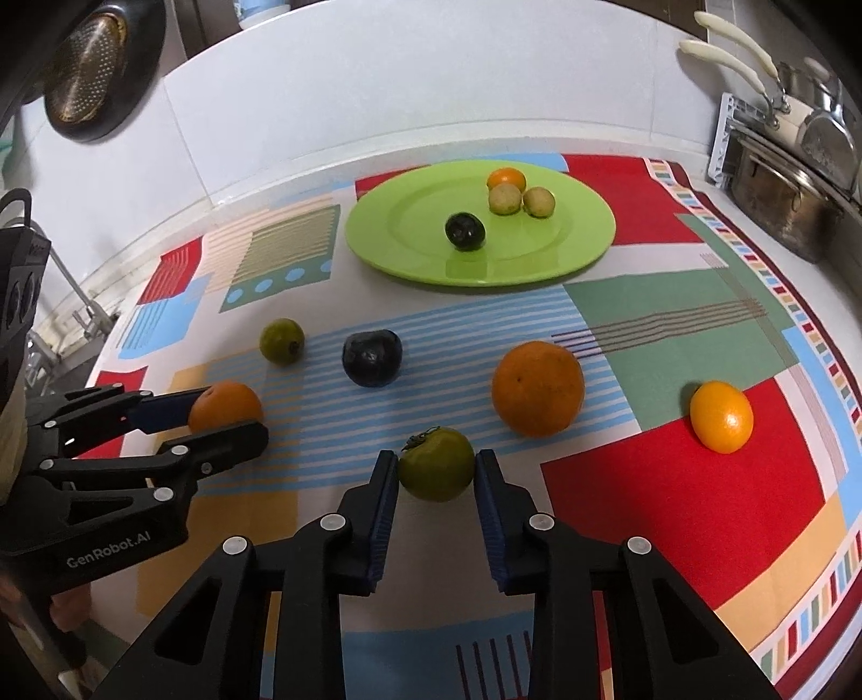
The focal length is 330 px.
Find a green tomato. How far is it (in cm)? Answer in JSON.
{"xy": [437, 470], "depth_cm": 10.8}
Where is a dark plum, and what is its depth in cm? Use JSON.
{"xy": [465, 230], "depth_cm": 20.7}
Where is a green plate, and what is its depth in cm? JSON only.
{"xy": [566, 237], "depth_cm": 21.4}
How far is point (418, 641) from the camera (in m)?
0.097
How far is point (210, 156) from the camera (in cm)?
25.7
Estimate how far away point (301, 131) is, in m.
0.269
